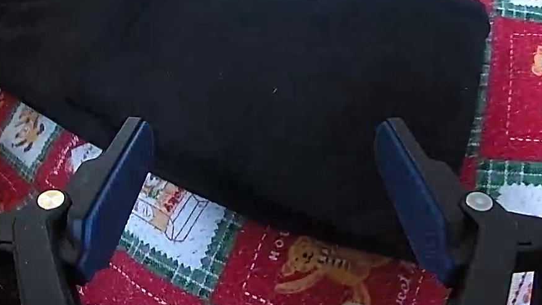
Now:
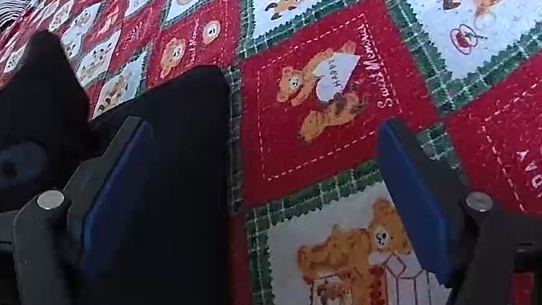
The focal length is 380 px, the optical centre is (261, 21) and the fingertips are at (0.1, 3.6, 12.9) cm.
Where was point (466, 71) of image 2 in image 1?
out of view
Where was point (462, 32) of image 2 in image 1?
out of view
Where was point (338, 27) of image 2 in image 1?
out of view
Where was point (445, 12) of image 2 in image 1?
out of view
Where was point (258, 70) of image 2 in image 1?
[511, 33]
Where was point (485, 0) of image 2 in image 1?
out of view
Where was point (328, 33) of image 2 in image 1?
out of view
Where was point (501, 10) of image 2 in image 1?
out of view
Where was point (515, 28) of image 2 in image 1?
out of view
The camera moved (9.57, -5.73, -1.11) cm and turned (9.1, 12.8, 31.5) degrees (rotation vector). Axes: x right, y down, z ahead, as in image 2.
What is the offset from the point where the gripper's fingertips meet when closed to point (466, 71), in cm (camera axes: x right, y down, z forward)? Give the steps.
Match in image 1: out of view, so can't triangulate
Estimated depth ≈ 13.6 cm
Right of the camera ≈ 8.3 cm
Down from the camera ≈ 2.0 cm
Offset = (right, down, depth) − fingertips = (8.3, 2.0, 13.6) − (0.1, 3.6, 12.9) = (8.2, -1.6, 0.7) cm
If I closed now, would that point be between the fingertips? no
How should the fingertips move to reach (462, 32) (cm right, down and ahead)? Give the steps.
Match in image 1: out of view, so can't triangulate
Estimated depth ≈ 15.0 cm
Right of the camera ≈ 8.8 cm
Down from the camera ≈ 0.5 cm
Offset = (right, down, depth) − fingertips = (8.8, 0.5, 15.0) − (0.1, 3.6, 12.9) = (8.7, -3.1, 2.1) cm
If I closed now, would that point be between the fingertips? no
